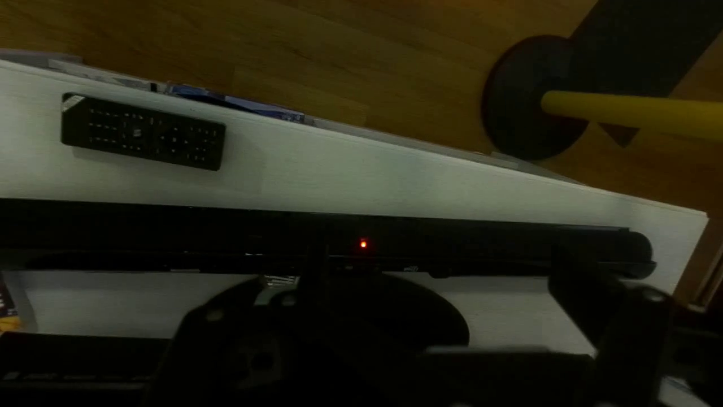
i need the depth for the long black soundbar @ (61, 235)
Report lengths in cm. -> 42.4 centimeters.
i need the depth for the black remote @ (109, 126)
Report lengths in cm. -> 44.9 centimeters.
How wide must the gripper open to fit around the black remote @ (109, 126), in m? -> 0.054 meters.
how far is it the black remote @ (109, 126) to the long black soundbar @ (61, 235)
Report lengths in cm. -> 12.4 centimeters.
